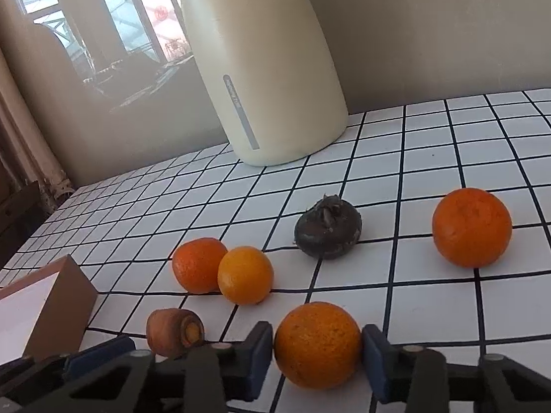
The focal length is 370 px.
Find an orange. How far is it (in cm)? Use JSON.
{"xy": [316, 343], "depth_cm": 12.6}
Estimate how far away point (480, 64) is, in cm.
37.2
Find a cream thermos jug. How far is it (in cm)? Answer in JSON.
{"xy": [255, 36], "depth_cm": 29.4}
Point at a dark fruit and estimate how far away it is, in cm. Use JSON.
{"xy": [327, 231], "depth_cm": 22.3}
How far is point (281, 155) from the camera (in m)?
0.361
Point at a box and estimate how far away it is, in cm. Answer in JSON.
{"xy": [53, 323], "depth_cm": 22.0}
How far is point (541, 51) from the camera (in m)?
0.335
